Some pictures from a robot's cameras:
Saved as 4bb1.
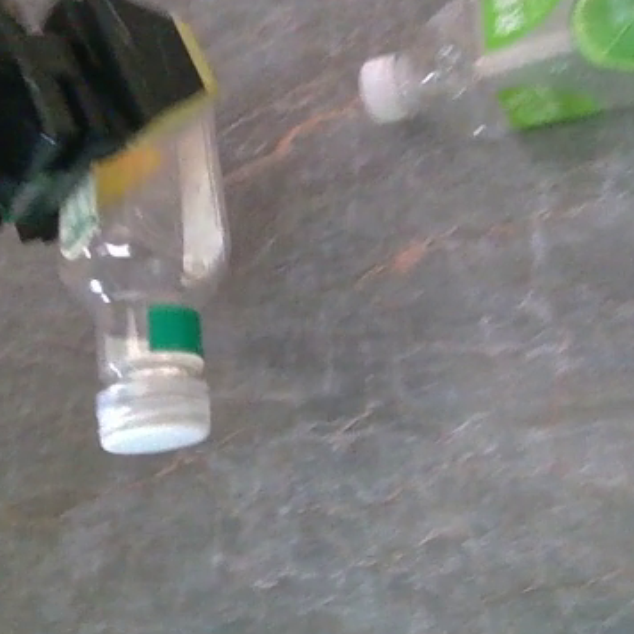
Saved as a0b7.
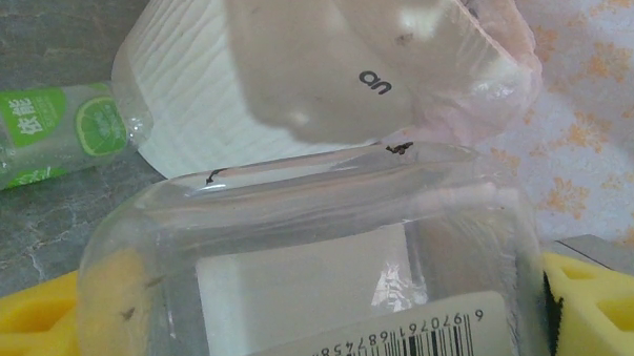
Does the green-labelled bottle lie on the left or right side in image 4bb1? Right.
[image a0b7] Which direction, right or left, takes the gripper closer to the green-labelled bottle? Left.
